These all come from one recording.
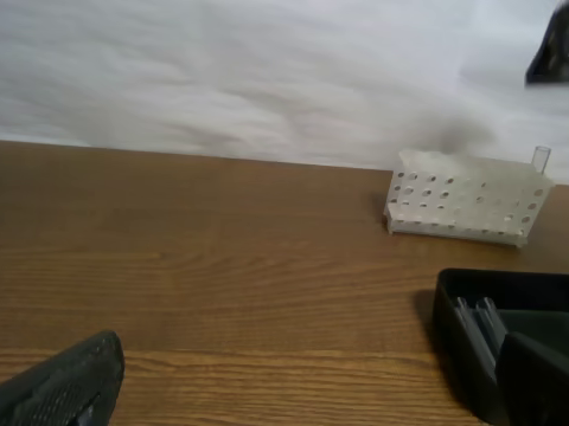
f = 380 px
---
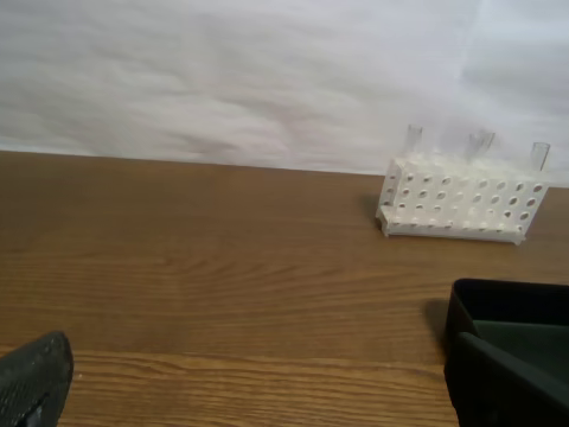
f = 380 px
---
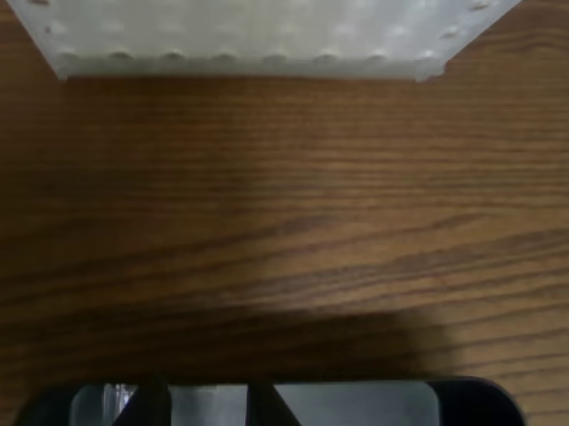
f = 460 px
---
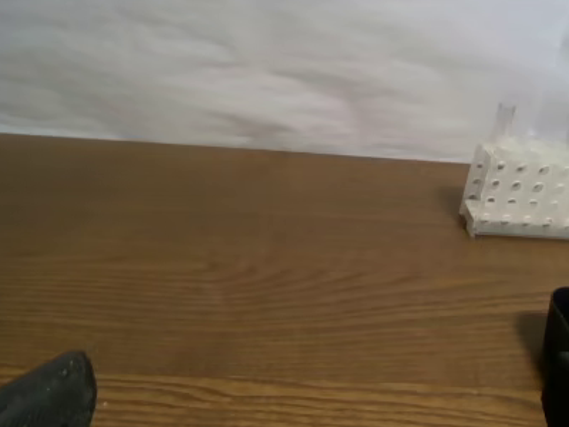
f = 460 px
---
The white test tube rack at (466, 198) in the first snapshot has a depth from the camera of 0.465 m.
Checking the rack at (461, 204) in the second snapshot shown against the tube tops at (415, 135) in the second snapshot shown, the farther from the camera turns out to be the tube tops.
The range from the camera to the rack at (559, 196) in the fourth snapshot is 0.440 m.
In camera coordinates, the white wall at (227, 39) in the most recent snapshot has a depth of 0.576 m.
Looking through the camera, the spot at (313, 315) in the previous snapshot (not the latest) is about 0.215 m away.
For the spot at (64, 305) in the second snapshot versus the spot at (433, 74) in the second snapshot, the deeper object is the spot at (433, 74) in the second snapshot.
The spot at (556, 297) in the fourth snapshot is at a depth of 0.321 m.
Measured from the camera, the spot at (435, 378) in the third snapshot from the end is 0.308 m away.
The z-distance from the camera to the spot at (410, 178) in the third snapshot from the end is 0.458 m.
